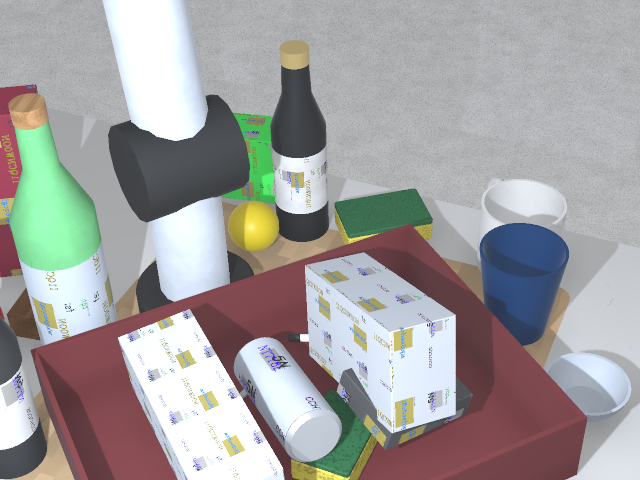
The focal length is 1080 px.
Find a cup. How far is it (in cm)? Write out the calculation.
Location: (517, 293)
Edge pixels: (481, 269), (556, 293)
Size in the image = √((556 − 481)² + (293 − 269)²) = 79 px
Real size ≈ 7.6 cm
Distance = focal length × real size ÷ size in the image = 1080 × 7.6 ÷ 79 = 103.9 cm
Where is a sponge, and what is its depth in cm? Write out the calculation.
Location: (382, 215)
Edge pixels: (335, 219), (429, 213)
Size in the image = √((429 − 335)² + (219 − 213)²) = 94 px
Real size ≈ 10.6 cm
Distance = focal length × real size ÷ size in the image = 1080 × 10.6 ÷ 94 = 121.8 cm
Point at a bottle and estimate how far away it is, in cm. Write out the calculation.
Location: (56, 233)
Edge pixels: (10, 225), (93, 204)
Size in the image = √((93 − 10)² + (225 − 204)²) = 86 px
Real size ≈ 7.4 cm
Distance = focal length × real size ÷ size in the image = 1080 × 7.4 ÷ 86 = 92.9 cm
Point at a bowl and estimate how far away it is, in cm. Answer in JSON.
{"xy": [591, 383], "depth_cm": 103.0}
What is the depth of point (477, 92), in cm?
298.6
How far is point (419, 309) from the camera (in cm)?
91.7
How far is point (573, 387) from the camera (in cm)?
103.0
